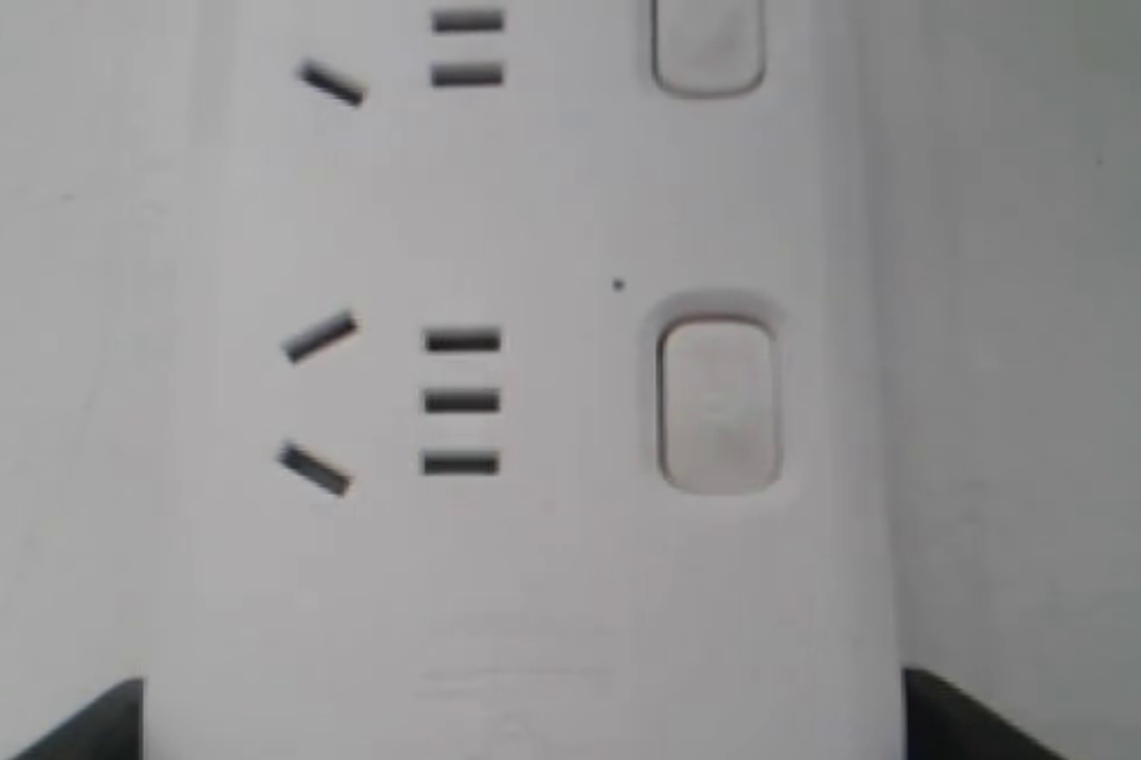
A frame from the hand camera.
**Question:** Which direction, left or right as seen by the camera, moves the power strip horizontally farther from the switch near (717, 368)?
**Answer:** left

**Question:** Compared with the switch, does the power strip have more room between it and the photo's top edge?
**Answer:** yes

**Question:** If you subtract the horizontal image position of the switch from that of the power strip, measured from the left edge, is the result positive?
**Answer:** no

